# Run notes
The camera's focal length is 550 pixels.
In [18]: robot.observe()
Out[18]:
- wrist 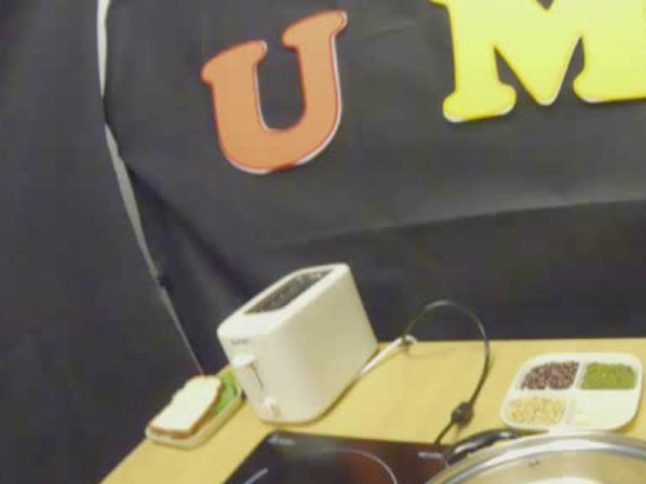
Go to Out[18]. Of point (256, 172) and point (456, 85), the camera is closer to point (456, 85).
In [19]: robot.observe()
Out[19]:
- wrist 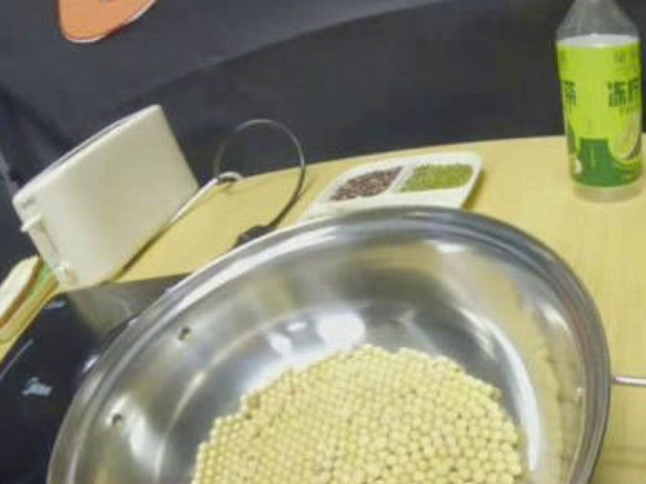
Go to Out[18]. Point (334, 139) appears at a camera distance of 92.7cm.
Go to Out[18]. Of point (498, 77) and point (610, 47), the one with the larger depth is point (498, 77).
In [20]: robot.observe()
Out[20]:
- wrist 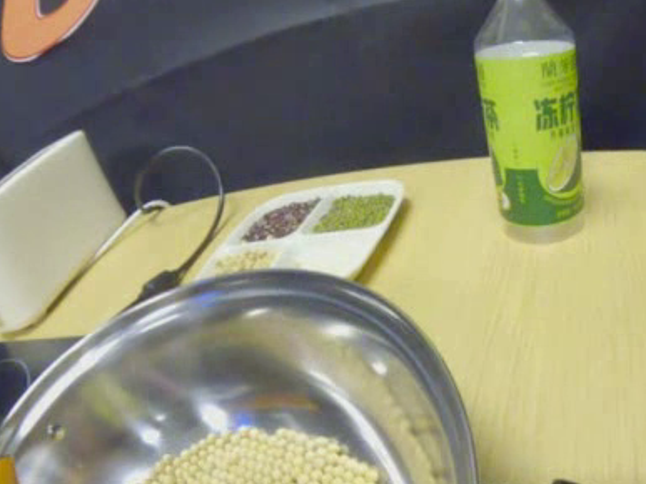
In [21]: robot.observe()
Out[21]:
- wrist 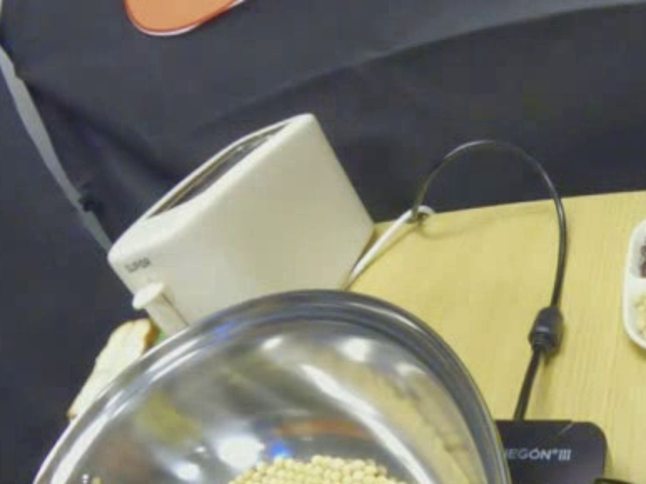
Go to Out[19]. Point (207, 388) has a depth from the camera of 32.1cm.
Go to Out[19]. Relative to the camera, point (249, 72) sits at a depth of 79.6cm.
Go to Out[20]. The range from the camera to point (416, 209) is 45.6cm.
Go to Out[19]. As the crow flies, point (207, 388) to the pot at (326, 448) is 9.9cm.
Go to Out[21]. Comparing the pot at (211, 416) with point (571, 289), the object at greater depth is point (571, 289).
